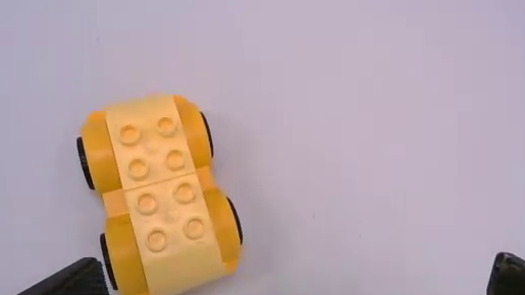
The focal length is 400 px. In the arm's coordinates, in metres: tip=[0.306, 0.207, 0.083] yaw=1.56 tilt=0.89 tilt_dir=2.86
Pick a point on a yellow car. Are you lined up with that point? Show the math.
Yellow car: at (165, 198)
Going straight down, the gripper lands at: (223, 290)
Gap right in the picture: about -0.032 m
Gap up in the picture: about 0.037 m
Picture right, in the arm's axes = (cos(yaw), sin(yaw)) = (cos(1.56), sin(1.56)) = (0.011, 1.000)
Picture up, in the arm's axes = (-sin(yaw), cos(yaw)) = (-1.000, 0.011)
Move = gap right * picture right + gap up * picture up = -0.032 * (0.011, 1.000) + 0.037 * (-1.000, 0.011) = (-0.037, -0.032) m
Goal = tip + move = (0.306, 0.207) + (-0.037, -0.032) = (0.269, 0.175) m
Distance to move = sqrt((-0.037)^2 + (-0.032)^2) = 0.049 m
Lined up (within 0.02 m)? 0.049 >= 0.02, so no
